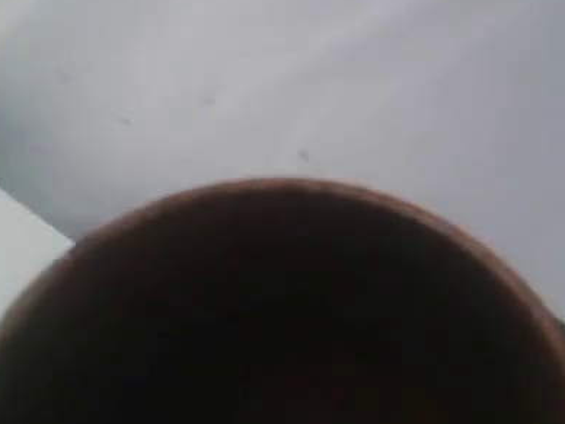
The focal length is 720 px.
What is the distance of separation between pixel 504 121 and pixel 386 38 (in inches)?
4.08

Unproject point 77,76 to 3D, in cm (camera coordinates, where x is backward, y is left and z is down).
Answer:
(-65.3, 18.8, -12.5)

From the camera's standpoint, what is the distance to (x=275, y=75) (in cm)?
57.3

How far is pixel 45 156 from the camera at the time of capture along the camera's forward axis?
0.696 metres

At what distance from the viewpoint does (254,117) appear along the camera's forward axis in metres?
0.592

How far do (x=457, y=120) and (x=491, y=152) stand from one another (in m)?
0.033

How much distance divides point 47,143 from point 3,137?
0.055 metres

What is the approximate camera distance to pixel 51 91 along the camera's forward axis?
0.670 metres

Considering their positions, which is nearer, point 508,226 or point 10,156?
point 508,226

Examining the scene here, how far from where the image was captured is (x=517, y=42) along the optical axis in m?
0.490

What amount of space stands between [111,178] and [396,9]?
1.018ft

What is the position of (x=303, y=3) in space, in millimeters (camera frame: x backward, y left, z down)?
(-545, -16, -159)

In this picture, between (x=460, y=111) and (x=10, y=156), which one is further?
(x=10, y=156)

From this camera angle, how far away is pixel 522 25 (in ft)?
1.591

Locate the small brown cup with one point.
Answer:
(277, 385)

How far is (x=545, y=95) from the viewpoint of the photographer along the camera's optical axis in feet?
1.615

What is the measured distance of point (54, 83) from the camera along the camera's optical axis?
0.666 m
